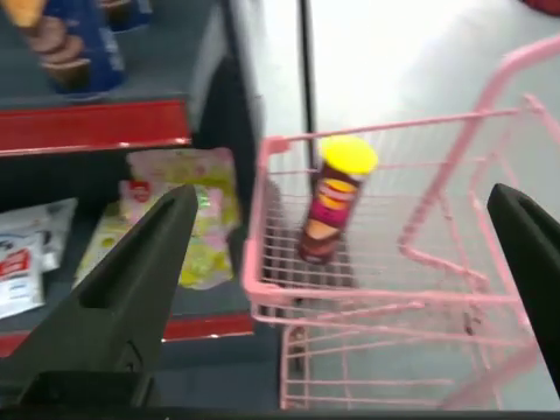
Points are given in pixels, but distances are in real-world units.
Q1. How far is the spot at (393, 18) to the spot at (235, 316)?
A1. 274.2 centimetres.

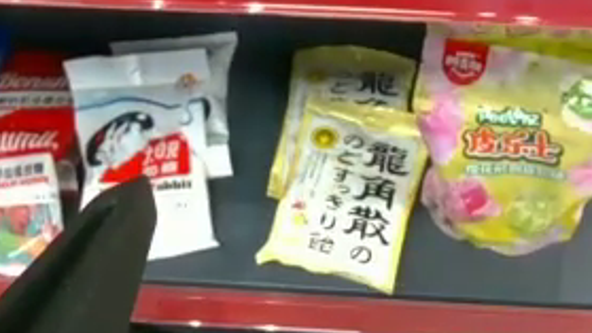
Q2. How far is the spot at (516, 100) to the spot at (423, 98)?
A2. 7.5 centimetres.

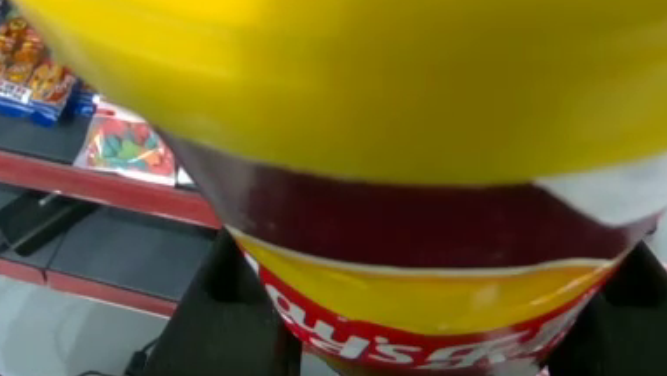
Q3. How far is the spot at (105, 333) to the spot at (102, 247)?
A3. 16.1 centimetres.

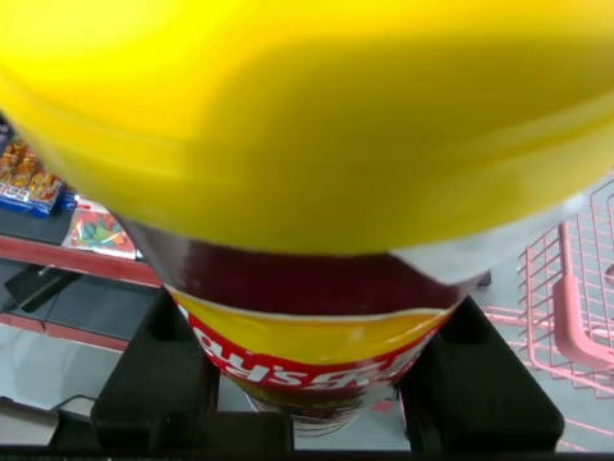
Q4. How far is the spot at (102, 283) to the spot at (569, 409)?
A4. 118.1 centimetres.

